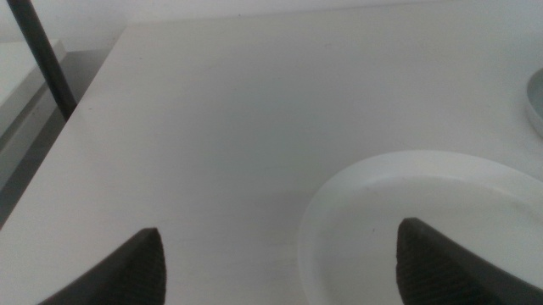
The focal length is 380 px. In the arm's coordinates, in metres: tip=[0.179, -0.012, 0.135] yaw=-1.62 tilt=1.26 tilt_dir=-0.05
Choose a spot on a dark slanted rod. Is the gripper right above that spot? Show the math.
Dark slanted rod: pixel (38, 55)
Spot straight below the gripper: below the picture
Gap right in the picture ~ -0.226 m
Gap up in the picture ~ 0.277 m
Picture right, in the arm's axes = (cos(yaw), sin(yaw)) = (cos(-1.62), sin(-1.62)) = (-0.049, -0.999)
Picture up, in the arm's axes = (-sin(yaw), cos(yaw)) = (0.999, -0.049)
Move = gap right * picture right + gap up * picture up = -0.226 * (-0.049, -0.999) + 0.277 * (0.999, -0.049) = (0.288, 0.212) m
New position = tip + move = (0.179, -0.012) + (0.288, 0.212) = (0.467, 0.200) m
Distance to move = sqrt(0.288**2 + 0.212**2) = 0.358 m
Lined up (within 0.02 m)? 0.358 >= 0.02, so no
